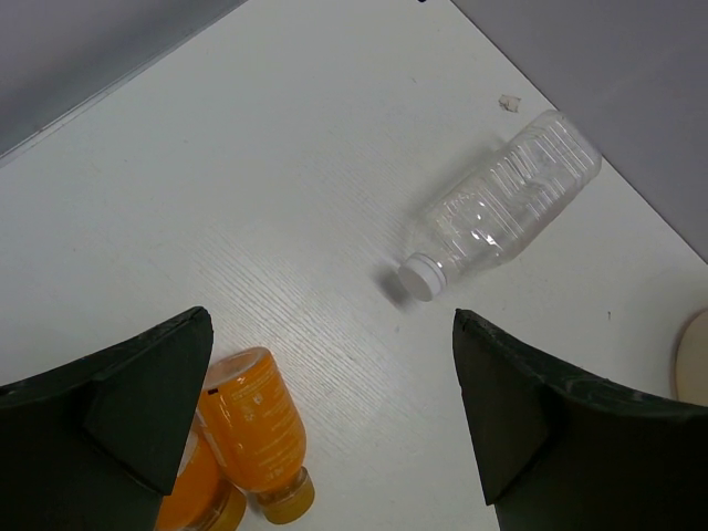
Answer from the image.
Prompt: Roughly how far is the orange bottle at (247, 414) from the white cap at (422, 276) in the actual scene, in centimeters? Format: JSON
Response: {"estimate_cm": 17.1}

Prompt: Compare the depth of the white cap and the orange bottle at (247, 414); which is closer to the camera? Format: JSON
Response: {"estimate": "orange bottle"}

Prompt: How far should the jaws open to grab the white cap, in centimeters? Format: JSON
Response: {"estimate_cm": 3.8}

